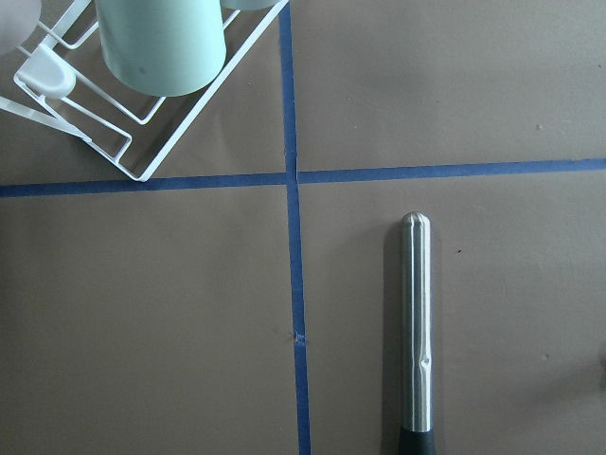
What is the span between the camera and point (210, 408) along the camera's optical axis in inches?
14.32

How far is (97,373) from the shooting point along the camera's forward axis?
36.2 centimetres

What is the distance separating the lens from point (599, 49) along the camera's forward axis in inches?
14.19

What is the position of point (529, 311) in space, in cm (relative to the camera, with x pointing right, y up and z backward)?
(18.8, -6.7, -36.5)

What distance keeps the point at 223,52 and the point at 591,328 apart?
1.183 ft

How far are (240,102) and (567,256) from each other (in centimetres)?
29.8

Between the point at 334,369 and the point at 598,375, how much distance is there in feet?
0.73

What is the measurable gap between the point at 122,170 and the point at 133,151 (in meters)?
0.02

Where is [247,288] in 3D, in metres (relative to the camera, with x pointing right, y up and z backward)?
(-0.046, -0.048, -0.362)

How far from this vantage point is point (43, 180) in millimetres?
358

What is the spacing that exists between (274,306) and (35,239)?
7.97 inches

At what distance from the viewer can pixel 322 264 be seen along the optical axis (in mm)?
363

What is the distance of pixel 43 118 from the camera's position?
0.31 metres

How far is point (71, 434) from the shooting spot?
1.189 ft

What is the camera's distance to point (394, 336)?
36.5 cm

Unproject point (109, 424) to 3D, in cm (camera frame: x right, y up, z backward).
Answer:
(-16.0, -16.0, -36.3)

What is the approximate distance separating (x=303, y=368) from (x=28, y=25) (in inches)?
12.27

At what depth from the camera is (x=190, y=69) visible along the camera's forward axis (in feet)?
0.85
